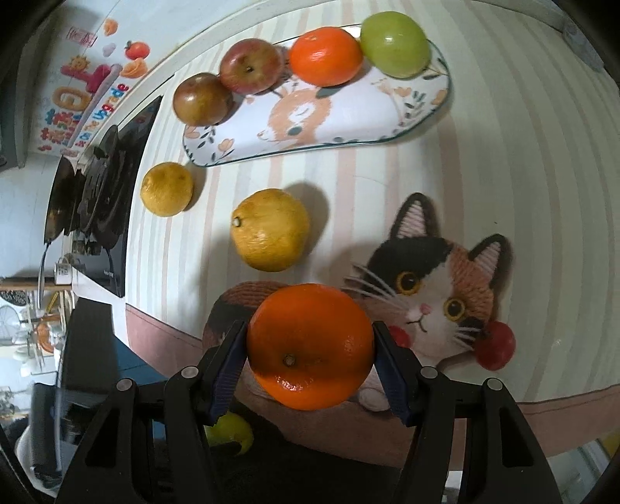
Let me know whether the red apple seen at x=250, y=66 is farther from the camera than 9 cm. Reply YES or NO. YES
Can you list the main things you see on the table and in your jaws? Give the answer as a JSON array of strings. ["deer-print plate", "two reddish-brown fruits", "orange fruit on the plate", "green fruit", "two yellow fruits", "orange fruit between the jaws", "cat picture"]
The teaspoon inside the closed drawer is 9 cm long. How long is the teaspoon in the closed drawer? The teaspoon in the closed drawer is 9 cm long.
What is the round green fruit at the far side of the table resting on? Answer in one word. Plate
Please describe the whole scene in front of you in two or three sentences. A striped table surface holds a decorated plate with a row of fruit, and two yellow fruits sit off the plate nearby. An orange fruit is between the black gripper jaws, above a picture of a calico cat. Dark cookware and a colourful printed panel can be seen to the left.
